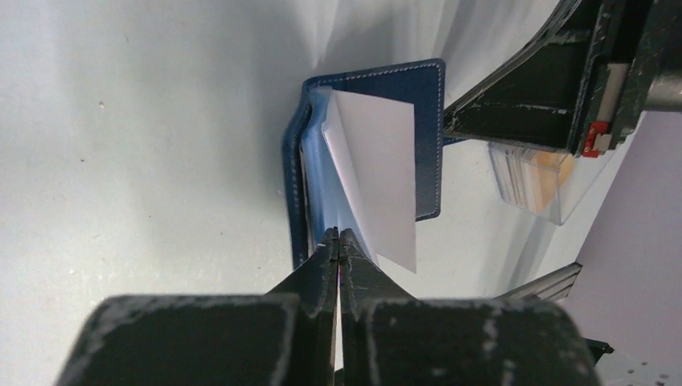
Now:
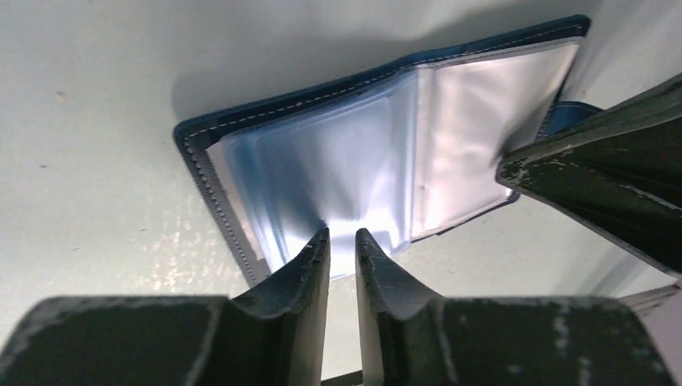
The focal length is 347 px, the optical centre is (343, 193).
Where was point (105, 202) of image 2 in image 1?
[123, 191]
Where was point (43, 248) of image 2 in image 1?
[70, 236]
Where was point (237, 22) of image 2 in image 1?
[218, 52]
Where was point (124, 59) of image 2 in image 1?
[145, 78]
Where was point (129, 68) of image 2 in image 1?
[148, 84]
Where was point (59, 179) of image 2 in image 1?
[92, 171]
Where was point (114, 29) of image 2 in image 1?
[141, 58]
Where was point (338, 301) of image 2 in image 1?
hidden
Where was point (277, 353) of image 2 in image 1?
on the gripper
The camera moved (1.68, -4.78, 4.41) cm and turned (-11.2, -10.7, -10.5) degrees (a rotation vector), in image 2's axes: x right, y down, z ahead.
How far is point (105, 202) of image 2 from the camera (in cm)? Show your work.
Match in image 1: (123, 191)
Lens distortion: small
Corrected for the turn = (123, 191) rotated by (11.2, 10.7, 10.5) degrees = (210, 93)
Parallax in y = 93 - 202 = -109 px
Pixels from centre = 93 - 193 = -100 px
Depth = (focal length * move down - pixels from centre * move ahead) / parallax = (347 * (-4.78) - (-100) * 4.41) / (-109) = (-1658.66 - (-441)) / (-109) = -1217.66 / (-109) = 11.2 cm
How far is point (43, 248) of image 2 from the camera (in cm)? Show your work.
Match in image 1: (70, 236)
Lens distortion: small
Corrected for the turn = (70, 236) rotated by (11.2, 10.7, 10.5) degrees = (164, 128)
Parallax in x = 164 - 43 = 121 px
Pixels from centre = 164 - 343 = -179 px
Depth = (focal length * move right - pixels from centre * move ahead) / parallax = (347 * 1.68 - (-179) * 4.41) / 121 = (582.96 - (-789.39)) / 121 = 1372.35 / 121 = 11.3 cm
